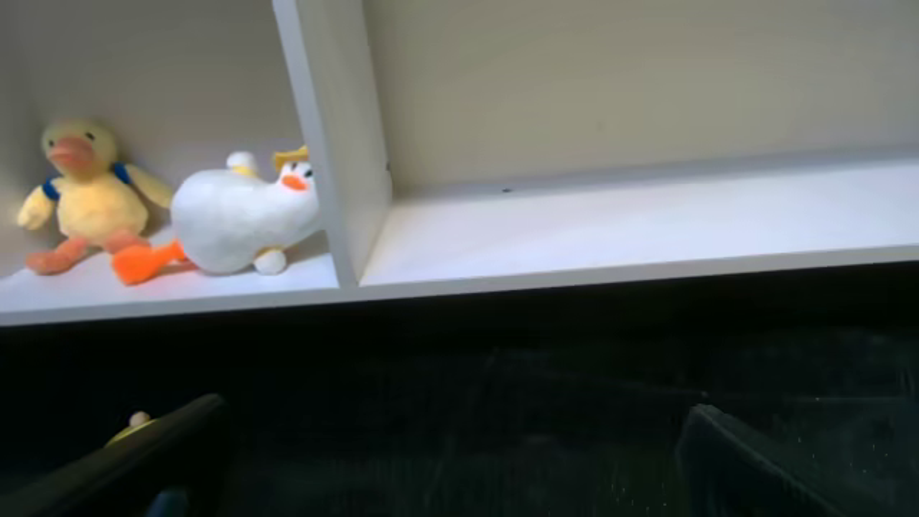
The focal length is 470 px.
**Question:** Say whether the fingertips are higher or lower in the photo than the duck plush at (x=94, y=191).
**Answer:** lower

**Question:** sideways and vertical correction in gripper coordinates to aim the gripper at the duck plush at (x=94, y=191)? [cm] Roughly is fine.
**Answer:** left by 32 centimeters / down by 6 centimeters

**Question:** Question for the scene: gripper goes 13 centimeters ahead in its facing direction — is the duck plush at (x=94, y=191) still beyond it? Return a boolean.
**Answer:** true

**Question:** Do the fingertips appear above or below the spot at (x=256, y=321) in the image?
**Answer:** below

